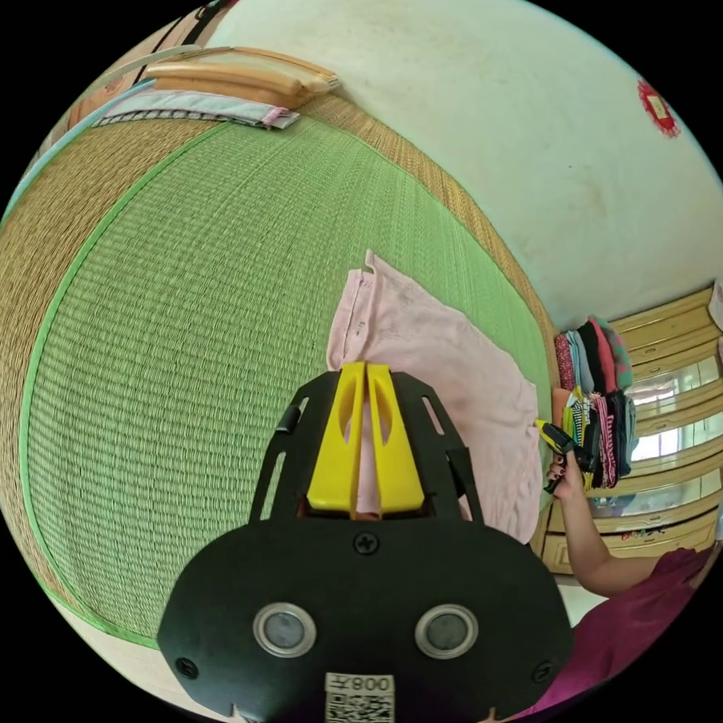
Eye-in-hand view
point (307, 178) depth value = 11.8 in
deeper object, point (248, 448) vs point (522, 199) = point (522, 199)
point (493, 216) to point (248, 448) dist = 53.6 in
